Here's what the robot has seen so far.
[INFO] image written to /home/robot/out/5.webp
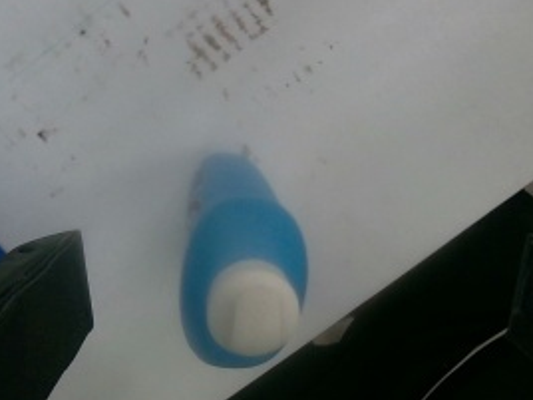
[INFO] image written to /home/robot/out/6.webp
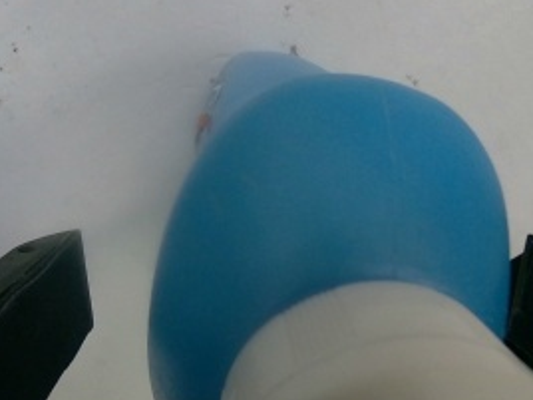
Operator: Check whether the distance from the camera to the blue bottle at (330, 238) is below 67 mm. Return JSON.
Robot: {"answer": true}
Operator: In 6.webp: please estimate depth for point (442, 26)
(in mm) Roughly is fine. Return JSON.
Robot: {"answer_mm": 206}
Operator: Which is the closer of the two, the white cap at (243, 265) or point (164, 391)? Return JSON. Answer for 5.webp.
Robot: {"answer": "white cap at (243, 265)"}
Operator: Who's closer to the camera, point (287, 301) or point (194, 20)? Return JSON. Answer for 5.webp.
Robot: {"answer": "point (287, 301)"}
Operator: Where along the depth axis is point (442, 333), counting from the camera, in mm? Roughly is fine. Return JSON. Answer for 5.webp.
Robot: {"answer_mm": 496}
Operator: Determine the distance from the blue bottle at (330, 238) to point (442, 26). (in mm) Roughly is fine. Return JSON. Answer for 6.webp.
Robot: {"answer_mm": 192}
